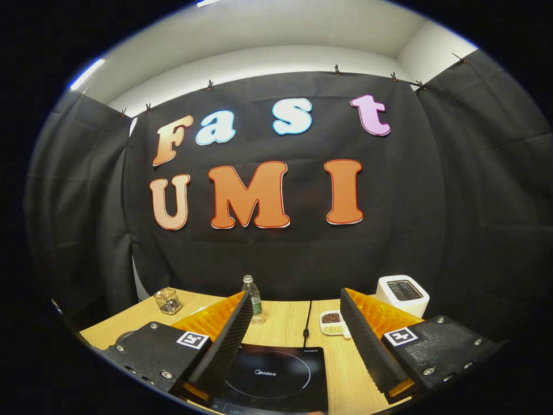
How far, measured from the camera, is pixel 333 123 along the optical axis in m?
0.722

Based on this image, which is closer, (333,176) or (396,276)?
(396,276)

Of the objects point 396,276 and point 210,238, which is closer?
point 396,276

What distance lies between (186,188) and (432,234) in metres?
1.194

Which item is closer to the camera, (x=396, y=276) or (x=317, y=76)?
(x=396, y=276)

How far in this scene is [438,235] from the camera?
614 mm

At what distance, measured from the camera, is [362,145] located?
0.702 meters

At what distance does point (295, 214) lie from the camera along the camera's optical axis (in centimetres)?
74.1

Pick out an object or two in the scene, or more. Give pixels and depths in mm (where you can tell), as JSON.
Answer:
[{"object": "white appliance", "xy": [402, 292], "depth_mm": 358}, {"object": "small dish", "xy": [333, 323], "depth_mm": 462}, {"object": "bottle", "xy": [254, 295]}, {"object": "cooktop", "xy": [268, 373]}]

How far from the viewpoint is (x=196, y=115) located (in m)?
0.823

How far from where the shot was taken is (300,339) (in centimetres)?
41.8

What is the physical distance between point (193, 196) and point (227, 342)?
820mm

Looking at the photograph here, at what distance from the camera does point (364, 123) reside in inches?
27.71

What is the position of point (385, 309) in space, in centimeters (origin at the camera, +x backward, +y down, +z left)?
(-8.9, 7.8, -7.2)

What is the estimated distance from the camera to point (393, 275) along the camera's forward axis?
0.657 m

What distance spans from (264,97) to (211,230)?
2.561 ft

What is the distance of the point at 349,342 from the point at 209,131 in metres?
1.103

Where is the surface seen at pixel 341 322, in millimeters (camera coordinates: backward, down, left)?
(-454, 420, -201)
